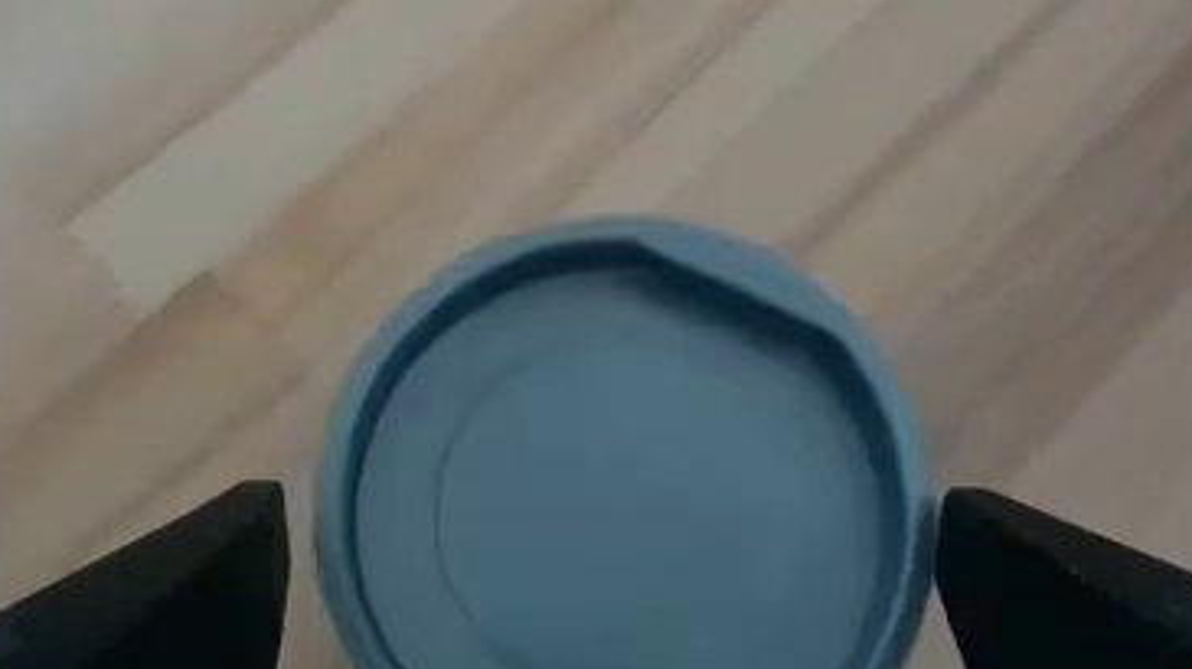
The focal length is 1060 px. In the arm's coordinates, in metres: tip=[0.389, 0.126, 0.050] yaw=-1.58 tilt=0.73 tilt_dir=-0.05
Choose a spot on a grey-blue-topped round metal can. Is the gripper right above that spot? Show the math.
Grey-blue-topped round metal can: at (625, 517)
Where the gripper would land: (637, 550)
Offset right in the picture ~ -0.001 m
Offset up in the picture ~ 0.004 m
Picture right, in the arm's axes = (cos(yaw), sin(yaw)) = (cos(-1.58), sin(-1.58)) = (-0.009, -1.000)
Picture up, in the arm's axes = (-sin(yaw), cos(yaw)) = (1.000, -0.009)
Move = offset right * picture right + offset up * picture up = -0.001 * (-0.009, -1.000) + 0.004 * (1.000, -0.009) = (0.004, 0.001) m
Target = tip + move = (0.389, 0.126) + (0.004, 0.001) = (0.393, 0.127) m
Distance to move = sqrt(0.004**2 + 0.001**2) = 0.004 m
Lined up (within 0.02 m)? 0.004 < 0.02, so yes
